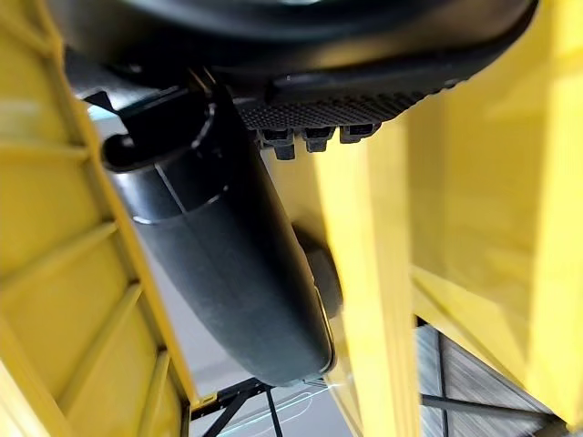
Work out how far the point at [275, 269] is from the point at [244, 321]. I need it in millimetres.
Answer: 18 millimetres
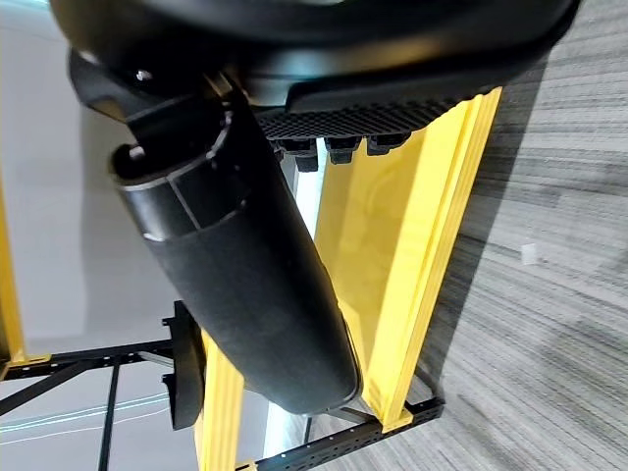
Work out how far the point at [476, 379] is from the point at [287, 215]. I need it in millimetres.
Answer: 791 millimetres
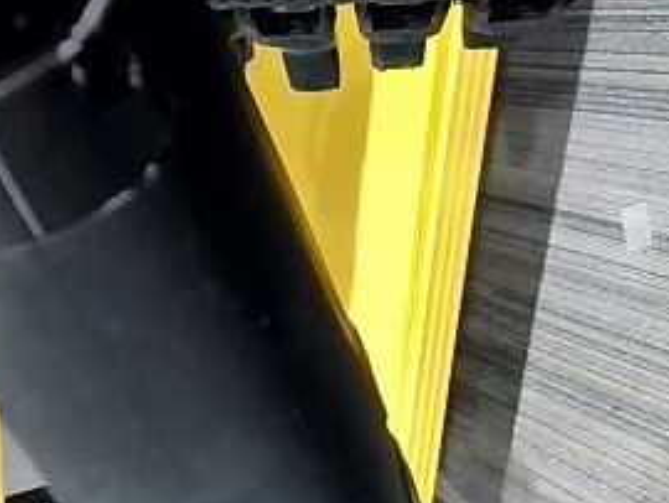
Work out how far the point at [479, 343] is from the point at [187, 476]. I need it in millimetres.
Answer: 839 millimetres
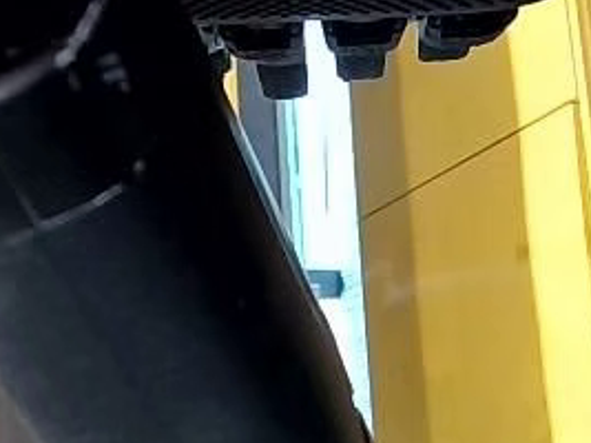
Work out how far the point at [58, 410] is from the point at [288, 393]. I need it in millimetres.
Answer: 23 millimetres
